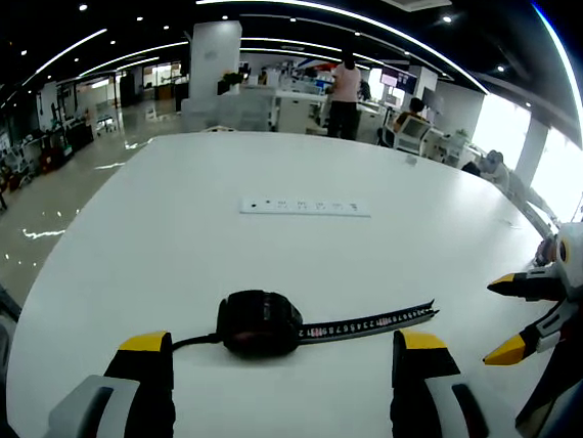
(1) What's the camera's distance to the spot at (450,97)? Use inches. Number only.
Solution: 166.2
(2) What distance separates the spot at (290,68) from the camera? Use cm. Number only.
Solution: 522.4
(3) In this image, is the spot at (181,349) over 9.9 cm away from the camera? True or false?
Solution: true
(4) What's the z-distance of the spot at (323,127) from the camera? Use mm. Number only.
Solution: 3140
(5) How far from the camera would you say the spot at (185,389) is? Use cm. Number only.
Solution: 16.5
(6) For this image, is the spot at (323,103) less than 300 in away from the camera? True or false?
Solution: true
